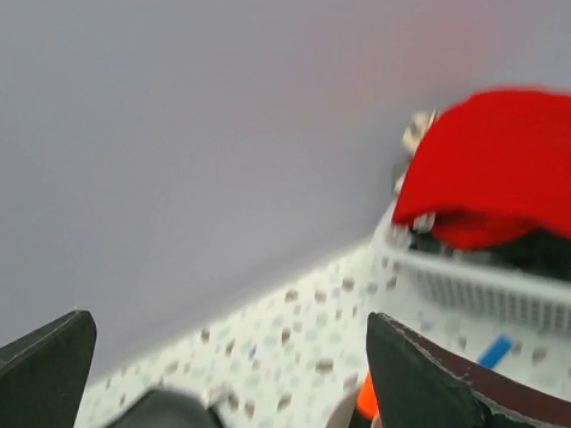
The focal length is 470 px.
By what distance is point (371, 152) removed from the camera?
657mm

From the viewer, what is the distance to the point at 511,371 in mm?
473

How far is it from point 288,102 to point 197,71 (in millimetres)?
118

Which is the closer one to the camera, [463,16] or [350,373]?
[350,373]

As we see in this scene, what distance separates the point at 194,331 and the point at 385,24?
46.0 cm

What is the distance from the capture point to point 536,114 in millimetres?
568

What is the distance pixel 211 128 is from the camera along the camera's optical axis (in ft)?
1.777

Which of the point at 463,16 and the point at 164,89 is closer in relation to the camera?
the point at 164,89

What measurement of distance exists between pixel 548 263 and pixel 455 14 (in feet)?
1.148

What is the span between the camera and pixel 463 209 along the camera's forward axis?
0.448m

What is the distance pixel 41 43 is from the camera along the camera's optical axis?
43.2 centimetres

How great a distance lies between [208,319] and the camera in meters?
0.641

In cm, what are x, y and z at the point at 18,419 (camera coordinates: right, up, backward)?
(-5.7, -4.4, -9.3)

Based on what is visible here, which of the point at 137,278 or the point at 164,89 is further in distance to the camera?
the point at 137,278

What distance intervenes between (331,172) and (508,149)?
0.218m

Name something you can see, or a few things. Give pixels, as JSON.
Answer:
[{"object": "orange highlighter", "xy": [367, 396]}]

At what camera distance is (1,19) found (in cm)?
41.0

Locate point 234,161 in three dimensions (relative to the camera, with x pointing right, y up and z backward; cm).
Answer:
(-6.3, 6.4, -57.2)
